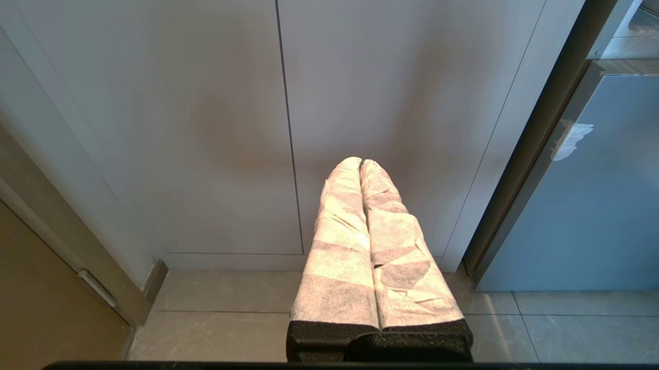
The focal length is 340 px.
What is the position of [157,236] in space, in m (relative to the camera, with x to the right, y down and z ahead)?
(-0.499, 0.152, 1.016)

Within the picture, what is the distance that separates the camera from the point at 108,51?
61.9 centimetres

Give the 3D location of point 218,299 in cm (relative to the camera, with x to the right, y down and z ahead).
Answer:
(-34.5, 36.6, 108.8)

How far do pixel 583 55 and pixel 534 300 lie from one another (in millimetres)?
801

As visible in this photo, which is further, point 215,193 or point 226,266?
point 226,266

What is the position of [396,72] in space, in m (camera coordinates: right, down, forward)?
(0.132, -0.214, 0.654)

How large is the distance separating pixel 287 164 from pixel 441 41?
418 mm

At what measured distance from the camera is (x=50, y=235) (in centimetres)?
68.5

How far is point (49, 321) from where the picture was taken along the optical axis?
703 millimetres

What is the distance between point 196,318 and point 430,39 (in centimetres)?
98.4

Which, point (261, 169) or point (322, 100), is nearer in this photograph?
point (322, 100)

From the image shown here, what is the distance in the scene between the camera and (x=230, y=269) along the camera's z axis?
115.5 cm

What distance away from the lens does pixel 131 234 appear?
953 millimetres

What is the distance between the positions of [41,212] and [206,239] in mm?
431

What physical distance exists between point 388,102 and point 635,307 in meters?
1.095

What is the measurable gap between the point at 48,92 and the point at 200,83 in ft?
0.968

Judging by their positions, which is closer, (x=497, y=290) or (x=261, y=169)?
(x=261, y=169)

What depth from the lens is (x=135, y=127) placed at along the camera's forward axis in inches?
28.90

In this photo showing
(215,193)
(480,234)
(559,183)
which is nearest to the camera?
(559,183)

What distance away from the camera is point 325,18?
1.915ft

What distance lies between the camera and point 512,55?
2.082ft

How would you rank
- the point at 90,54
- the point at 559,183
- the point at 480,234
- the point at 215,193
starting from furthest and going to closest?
1. the point at 480,234
2. the point at 215,193
3. the point at 559,183
4. the point at 90,54

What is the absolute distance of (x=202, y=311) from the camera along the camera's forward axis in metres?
1.058
